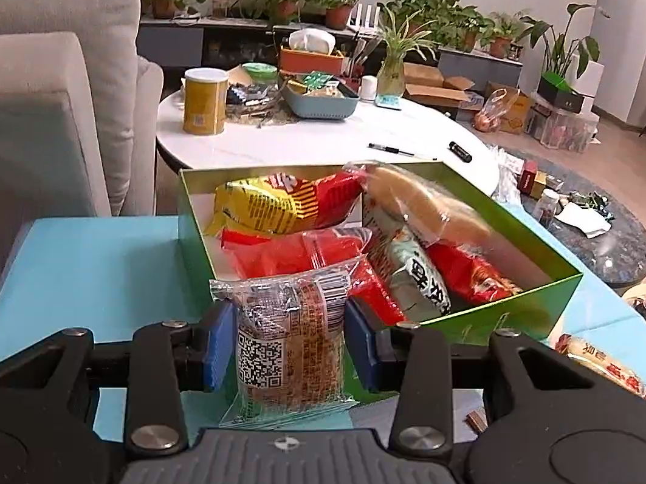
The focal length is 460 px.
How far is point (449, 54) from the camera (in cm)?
253.3
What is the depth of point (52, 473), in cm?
4.8
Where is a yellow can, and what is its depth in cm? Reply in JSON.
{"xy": [207, 86], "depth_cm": 83.6}
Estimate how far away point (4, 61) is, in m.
0.31
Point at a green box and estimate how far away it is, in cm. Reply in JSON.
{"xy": [531, 311], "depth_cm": 29.7}
